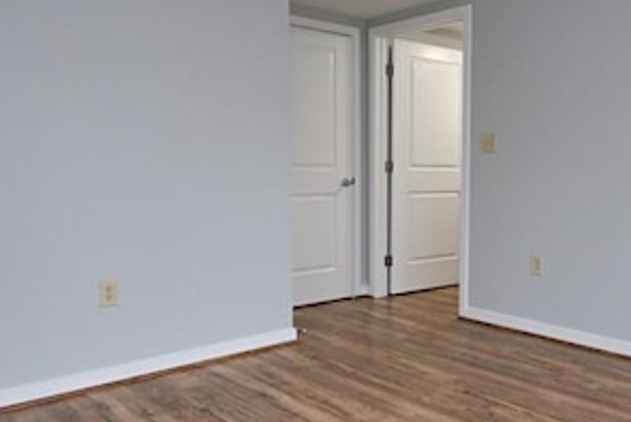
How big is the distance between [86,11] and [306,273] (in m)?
2.31

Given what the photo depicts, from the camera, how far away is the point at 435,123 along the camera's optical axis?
201 inches

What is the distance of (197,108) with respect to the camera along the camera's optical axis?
11.3ft

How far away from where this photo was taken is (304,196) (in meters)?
4.67

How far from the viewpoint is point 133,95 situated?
3.24 meters

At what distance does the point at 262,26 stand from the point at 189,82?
53 cm

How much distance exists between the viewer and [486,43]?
3959 mm

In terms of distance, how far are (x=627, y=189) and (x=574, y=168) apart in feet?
1.17

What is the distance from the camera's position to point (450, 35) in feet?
16.9

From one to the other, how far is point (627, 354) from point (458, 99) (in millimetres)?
2705

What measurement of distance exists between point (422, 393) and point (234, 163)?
157 centimetres

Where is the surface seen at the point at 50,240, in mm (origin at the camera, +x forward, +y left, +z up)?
(3054, 1121, -133)

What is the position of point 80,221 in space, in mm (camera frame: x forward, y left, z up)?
(3125, 1023, -51)

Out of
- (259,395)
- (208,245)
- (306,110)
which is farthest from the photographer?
(306,110)

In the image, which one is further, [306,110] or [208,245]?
[306,110]

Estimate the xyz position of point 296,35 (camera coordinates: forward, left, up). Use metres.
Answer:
(4.57, 0.10, 1.22)

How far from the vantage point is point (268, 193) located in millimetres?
3689

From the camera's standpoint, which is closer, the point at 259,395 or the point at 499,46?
the point at 259,395

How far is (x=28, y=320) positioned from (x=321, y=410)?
1.32 metres

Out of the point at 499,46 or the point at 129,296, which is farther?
the point at 499,46

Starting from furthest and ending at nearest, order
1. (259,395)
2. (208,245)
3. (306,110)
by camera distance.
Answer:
(306,110)
(208,245)
(259,395)

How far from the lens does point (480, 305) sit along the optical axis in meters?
4.11
